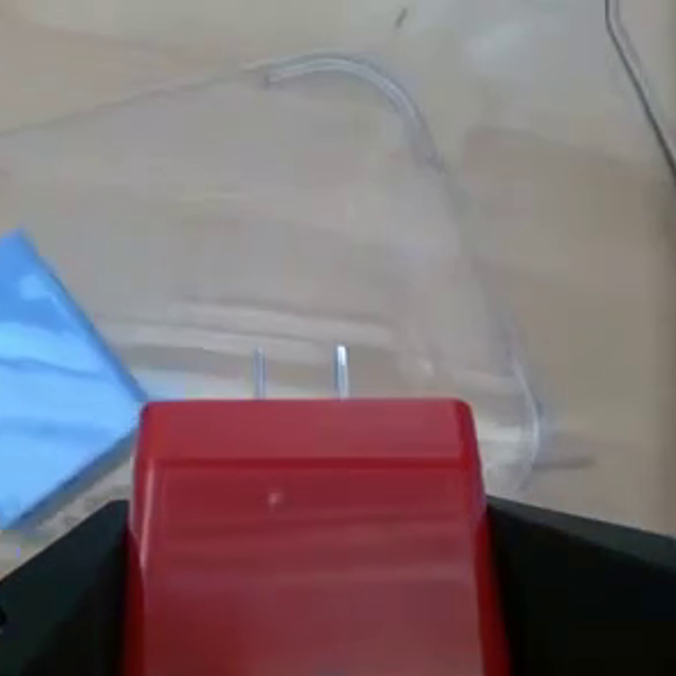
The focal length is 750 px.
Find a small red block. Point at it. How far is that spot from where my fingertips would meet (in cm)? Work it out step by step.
Where the fingertips would meet: at (309, 535), depth ~ 10.9 cm
Small red block: at (304, 606), depth ~ 8.3 cm
Ahead = object depth - fingertip depth = 8.3 - 10.9 = -2.6 cm
Right of the fingertips ~ -0.3 cm
Down from the fingertips ~ 0.4 cm
Distance = sqrt(ahead**2 + right**2 + down**2) = sqrt((-2.6)**2 + (-0.3)**2 + 0.4**2) = 2.6 cm
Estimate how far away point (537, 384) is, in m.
0.219
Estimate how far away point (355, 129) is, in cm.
22.6
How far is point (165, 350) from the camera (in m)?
0.205
